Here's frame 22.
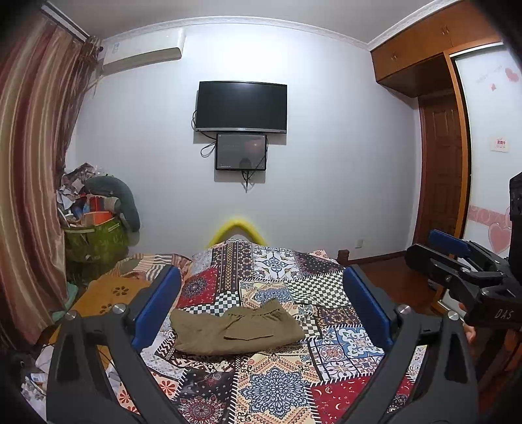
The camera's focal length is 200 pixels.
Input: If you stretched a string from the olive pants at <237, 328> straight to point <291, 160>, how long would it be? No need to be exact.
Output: About 1.4 metres.
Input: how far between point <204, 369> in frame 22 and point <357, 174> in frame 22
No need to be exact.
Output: About 1.9 metres.
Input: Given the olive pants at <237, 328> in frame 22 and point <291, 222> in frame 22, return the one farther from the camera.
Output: Point <291, 222> in frame 22.
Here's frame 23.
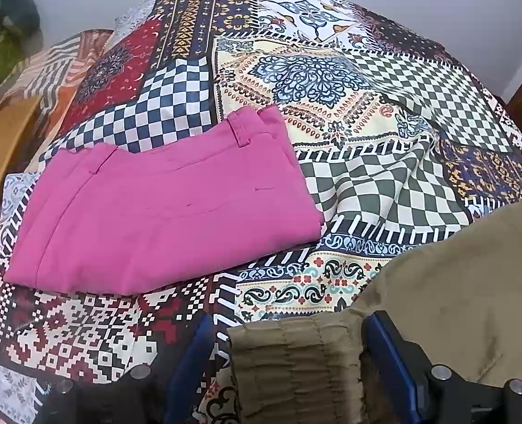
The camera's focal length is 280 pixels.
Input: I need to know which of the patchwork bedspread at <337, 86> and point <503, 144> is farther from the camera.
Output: Point <503, 144>.
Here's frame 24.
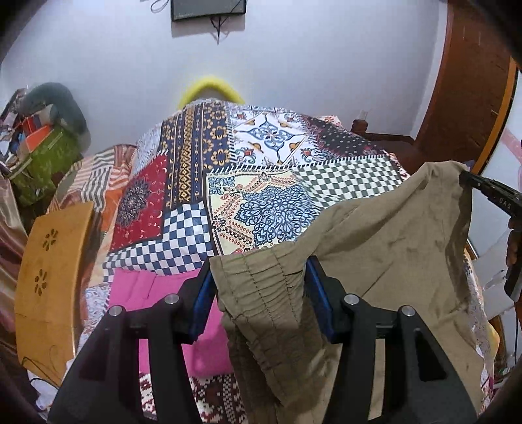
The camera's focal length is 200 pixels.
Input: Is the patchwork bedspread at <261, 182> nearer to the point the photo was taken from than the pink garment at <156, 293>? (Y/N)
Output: N.
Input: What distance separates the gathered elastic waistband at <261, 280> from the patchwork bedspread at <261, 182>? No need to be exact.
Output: About 0.3 metres.
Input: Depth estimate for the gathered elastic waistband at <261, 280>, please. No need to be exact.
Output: About 0.1 metres.
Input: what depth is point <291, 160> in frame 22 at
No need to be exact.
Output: About 1.6 metres.
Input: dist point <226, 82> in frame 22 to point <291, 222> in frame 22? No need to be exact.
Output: About 1.3 metres.
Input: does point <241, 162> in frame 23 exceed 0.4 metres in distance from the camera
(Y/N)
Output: N.
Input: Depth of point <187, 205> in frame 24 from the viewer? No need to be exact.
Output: About 0.3 metres.
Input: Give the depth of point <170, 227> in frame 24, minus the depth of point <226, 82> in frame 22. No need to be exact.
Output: -1.1 metres.
